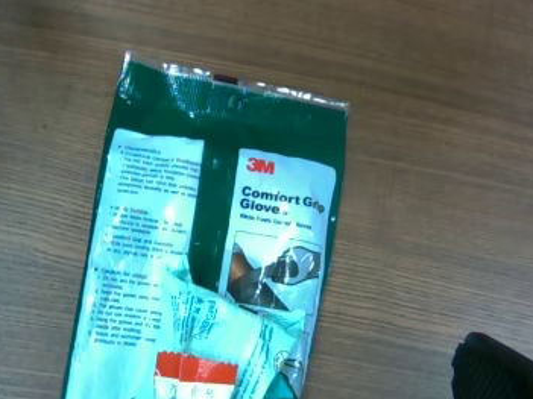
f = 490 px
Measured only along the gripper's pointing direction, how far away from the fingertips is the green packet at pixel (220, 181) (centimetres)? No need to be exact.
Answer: 18
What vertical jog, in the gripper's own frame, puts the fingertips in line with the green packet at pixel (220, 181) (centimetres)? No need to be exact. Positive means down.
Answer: 4
